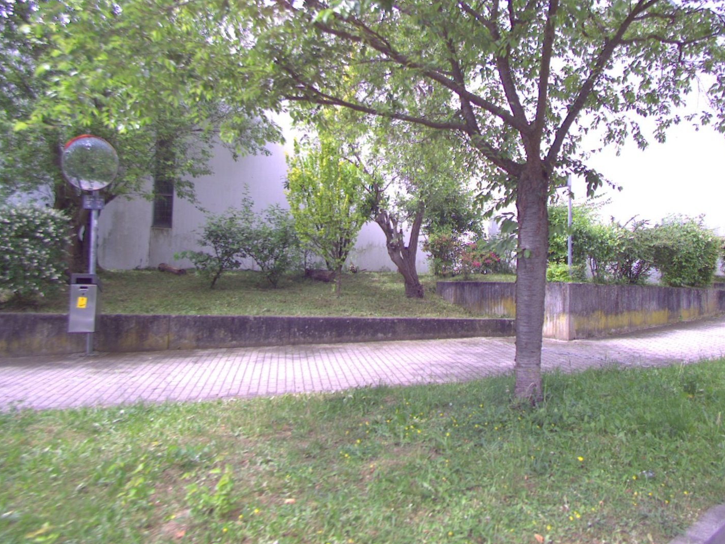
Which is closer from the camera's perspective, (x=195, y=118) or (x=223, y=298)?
(x=195, y=118)

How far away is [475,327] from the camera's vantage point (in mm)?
9314

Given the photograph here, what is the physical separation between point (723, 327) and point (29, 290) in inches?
508

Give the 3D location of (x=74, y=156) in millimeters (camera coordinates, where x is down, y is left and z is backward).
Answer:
(-1689, 4316, -7966)

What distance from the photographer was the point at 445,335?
9.22 meters

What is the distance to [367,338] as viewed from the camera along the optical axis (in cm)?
900

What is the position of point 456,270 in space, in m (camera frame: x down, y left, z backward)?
(-0.04, -2.51, -13.28)

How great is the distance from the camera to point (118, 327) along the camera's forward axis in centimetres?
845

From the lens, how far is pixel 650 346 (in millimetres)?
7833

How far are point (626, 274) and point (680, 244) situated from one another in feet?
6.04

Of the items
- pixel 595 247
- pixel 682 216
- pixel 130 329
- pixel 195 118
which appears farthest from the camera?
pixel 682 216

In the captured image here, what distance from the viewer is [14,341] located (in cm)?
825

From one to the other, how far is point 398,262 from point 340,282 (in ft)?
7.73

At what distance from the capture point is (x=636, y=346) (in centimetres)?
795

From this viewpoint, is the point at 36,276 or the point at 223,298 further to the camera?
the point at 223,298

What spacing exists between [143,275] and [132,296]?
3040 mm

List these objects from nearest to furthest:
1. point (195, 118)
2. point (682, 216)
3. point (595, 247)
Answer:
point (195, 118) → point (595, 247) → point (682, 216)

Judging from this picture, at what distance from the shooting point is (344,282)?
12.6 m

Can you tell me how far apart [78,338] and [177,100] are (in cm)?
641

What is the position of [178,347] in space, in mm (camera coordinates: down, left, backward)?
(1174, 2976, -8579)

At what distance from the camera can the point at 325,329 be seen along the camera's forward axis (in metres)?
8.90

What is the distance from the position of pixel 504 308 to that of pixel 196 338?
577 cm
